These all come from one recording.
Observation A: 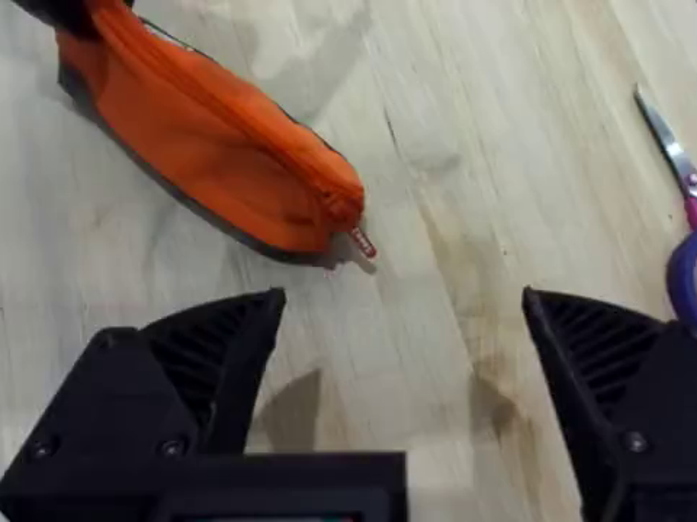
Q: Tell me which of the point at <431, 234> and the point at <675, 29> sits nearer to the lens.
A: the point at <431, 234>
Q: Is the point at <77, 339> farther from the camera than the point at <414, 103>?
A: no
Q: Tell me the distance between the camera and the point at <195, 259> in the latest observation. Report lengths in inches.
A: 14.5in
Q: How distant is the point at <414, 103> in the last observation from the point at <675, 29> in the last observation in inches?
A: 10.1in
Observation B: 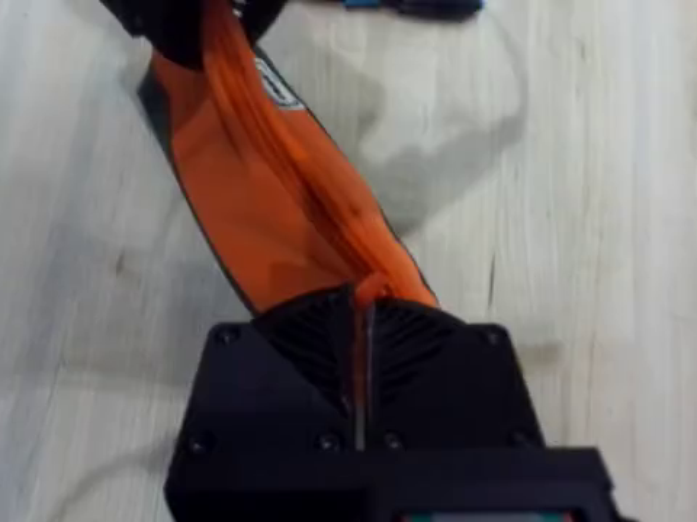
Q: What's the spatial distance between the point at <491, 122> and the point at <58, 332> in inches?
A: 11.1in
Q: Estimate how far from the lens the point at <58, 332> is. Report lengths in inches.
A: 11.1in
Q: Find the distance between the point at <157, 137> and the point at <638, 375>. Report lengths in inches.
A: 12.5in
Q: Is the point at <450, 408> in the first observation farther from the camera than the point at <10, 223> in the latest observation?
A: yes
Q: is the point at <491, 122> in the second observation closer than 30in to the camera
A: yes
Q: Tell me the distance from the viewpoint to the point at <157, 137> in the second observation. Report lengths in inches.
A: 12.1in
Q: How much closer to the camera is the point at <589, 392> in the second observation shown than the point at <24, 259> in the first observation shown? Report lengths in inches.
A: 1.9in
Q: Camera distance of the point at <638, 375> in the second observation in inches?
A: 12.6in
